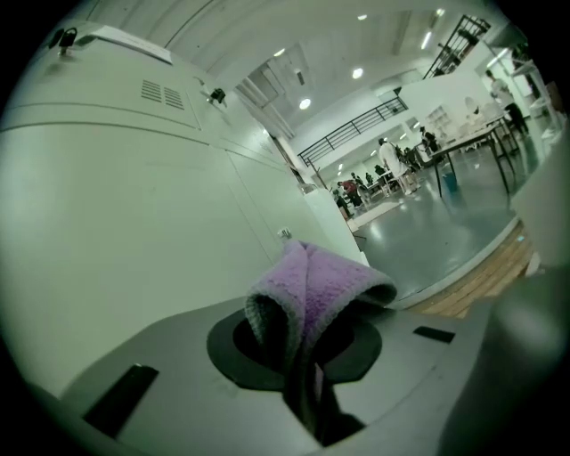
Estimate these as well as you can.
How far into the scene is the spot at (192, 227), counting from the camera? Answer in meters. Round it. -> 0.09 m
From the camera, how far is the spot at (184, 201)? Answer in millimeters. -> 88 mm
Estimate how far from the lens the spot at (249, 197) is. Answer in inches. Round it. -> 7 in
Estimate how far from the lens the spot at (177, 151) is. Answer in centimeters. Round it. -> 10 cm
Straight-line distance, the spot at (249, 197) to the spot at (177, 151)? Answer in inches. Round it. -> 4 in
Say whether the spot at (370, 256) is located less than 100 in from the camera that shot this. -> yes
